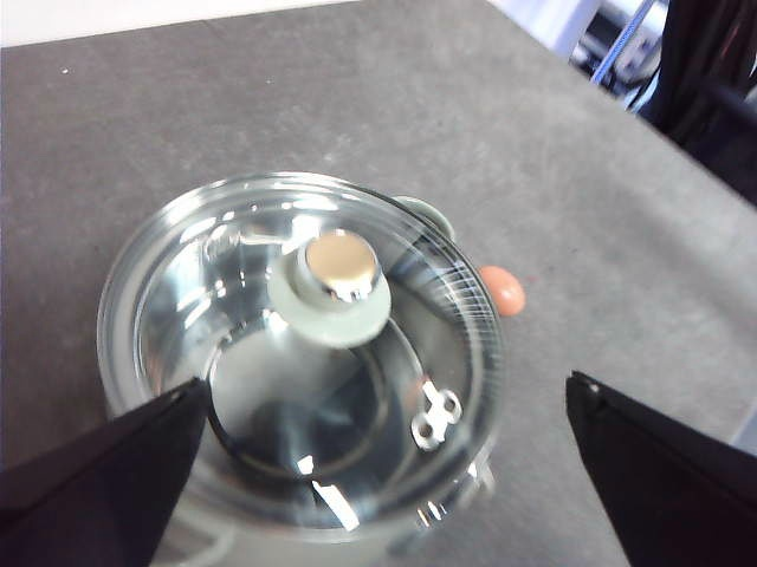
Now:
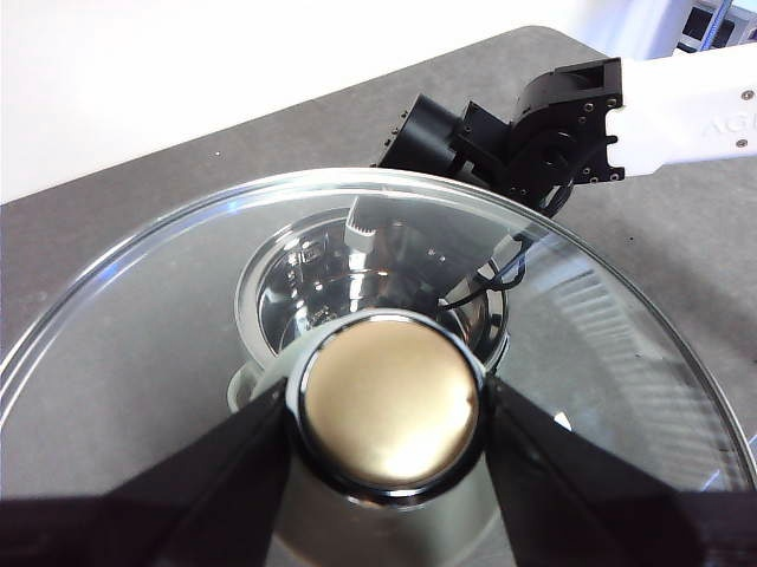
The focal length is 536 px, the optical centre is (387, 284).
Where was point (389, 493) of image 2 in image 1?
moved
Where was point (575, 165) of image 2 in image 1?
moved
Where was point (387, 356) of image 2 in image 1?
moved
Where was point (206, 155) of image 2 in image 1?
[47, 71]
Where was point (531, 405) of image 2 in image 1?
on the gripper
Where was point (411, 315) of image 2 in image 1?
moved
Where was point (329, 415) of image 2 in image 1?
moved
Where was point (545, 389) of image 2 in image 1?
hidden
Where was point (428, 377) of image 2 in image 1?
moved
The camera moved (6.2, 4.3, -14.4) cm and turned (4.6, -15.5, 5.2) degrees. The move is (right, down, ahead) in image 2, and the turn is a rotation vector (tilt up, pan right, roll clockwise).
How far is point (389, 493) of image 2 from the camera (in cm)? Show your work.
In image 1: it moved, so can't triangulate
Estimated depth: about 10.1 cm
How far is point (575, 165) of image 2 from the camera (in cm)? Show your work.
In image 1: it moved, so can't triangulate
Estimated depth: about 33.5 cm
